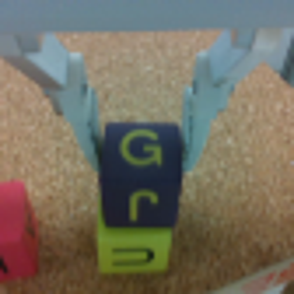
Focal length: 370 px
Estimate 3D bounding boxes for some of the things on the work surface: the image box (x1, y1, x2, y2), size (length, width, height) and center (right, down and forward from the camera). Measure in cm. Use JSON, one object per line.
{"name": "yellow-green letter block", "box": [98, 206, 172, 273], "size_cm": [3.6, 1.5, 3.5], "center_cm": [-0.7, 5.3, 18.5]}

